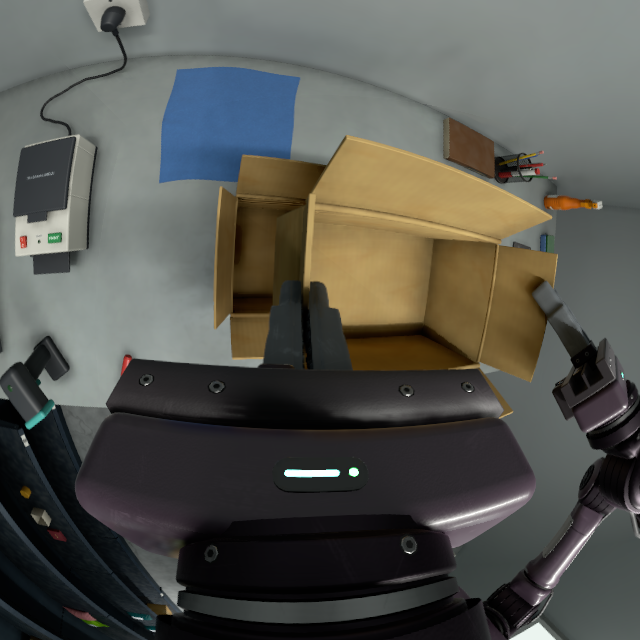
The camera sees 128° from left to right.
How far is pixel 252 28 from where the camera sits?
289 mm

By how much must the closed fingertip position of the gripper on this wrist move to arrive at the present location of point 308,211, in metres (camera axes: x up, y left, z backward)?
(0.035, -0.005, 0.041)

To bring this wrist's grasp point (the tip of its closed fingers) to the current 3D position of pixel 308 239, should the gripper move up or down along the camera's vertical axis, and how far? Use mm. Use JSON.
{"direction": "up", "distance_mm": 23}

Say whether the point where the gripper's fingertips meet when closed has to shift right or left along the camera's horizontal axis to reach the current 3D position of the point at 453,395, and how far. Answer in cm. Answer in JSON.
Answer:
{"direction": "right", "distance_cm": 4.8}

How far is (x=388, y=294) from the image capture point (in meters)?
0.349

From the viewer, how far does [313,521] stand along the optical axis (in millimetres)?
39

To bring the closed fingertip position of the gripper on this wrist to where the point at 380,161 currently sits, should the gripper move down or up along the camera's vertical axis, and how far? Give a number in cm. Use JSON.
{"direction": "up", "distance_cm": 7.3}

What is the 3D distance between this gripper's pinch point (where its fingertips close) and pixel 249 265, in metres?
0.362

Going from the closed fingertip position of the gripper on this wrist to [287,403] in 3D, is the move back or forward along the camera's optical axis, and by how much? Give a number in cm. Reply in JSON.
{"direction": "back", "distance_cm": 9.6}

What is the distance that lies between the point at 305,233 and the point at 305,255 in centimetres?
1.5

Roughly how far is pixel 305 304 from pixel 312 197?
49mm

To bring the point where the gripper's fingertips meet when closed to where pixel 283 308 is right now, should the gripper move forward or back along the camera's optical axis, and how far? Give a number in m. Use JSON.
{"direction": "back", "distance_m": 0.035}

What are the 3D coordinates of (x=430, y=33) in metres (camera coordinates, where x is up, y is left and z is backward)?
(0.456, -0.176, -0.266)

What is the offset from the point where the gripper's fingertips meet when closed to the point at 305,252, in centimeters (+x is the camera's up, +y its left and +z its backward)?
(1.7, -0.3, 3.6)

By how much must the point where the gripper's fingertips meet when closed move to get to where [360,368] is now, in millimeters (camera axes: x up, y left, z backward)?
(-59, -48, -100)

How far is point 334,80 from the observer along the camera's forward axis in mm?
440

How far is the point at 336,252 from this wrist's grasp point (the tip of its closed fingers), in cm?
16.4

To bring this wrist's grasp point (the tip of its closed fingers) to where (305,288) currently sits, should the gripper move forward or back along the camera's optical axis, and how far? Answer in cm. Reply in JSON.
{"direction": "back", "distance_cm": 3.2}

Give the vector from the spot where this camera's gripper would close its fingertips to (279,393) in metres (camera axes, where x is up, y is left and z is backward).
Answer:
(-0.032, 0.000, 0.093)
